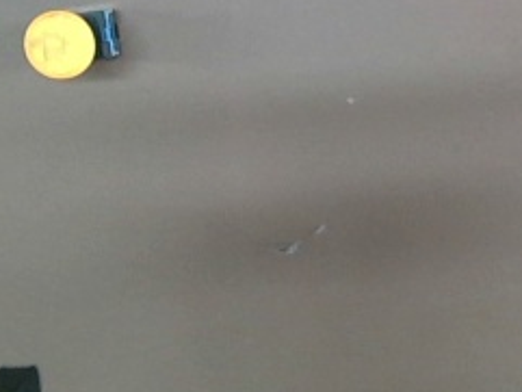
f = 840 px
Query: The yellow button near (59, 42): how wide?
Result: 3.9 centimeters wide.
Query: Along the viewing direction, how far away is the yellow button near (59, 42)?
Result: 46.9 centimeters, roughly.
